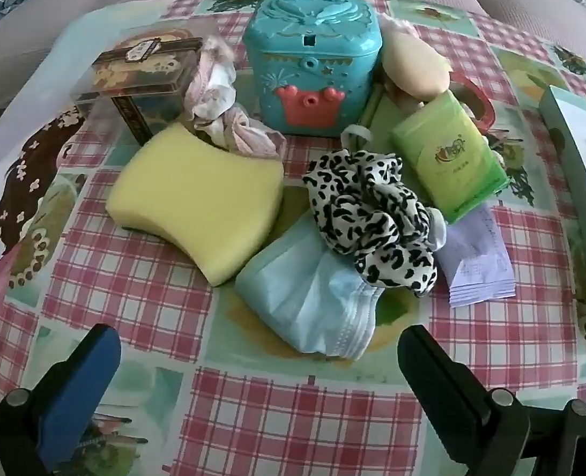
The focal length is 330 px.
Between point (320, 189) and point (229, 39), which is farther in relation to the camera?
point (229, 39)

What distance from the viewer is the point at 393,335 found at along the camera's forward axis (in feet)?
0.550

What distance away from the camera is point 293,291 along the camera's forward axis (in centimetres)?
16.1

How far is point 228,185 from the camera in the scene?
17.9cm

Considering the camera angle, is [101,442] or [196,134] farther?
[196,134]

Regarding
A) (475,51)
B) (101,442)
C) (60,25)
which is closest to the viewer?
(101,442)

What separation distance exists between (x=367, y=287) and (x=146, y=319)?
125 mm

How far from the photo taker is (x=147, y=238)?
199mm

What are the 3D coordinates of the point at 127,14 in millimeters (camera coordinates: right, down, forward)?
(-232, -330, 356)

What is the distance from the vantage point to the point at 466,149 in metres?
0.160

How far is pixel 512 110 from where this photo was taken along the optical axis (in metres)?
0.247

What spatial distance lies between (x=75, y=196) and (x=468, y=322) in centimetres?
28.9

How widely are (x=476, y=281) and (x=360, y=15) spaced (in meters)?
0.169

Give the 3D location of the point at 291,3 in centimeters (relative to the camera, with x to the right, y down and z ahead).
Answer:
(0.3, -14.6, 16.9)

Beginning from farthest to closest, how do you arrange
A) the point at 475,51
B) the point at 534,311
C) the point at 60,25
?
the point at 60,25, the point at 475,51, the point at 534,311

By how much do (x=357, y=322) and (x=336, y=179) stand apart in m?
0.072

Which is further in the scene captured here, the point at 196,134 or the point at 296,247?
the point at 196,134

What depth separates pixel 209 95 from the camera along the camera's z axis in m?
0.182

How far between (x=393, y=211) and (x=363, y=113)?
0.087 metres

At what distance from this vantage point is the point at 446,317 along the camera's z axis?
0.560 feet

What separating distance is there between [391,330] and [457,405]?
98 mm

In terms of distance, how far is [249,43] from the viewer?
165 mm

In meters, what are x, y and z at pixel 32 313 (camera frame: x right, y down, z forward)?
(-0.180, 0.055, 0.174)
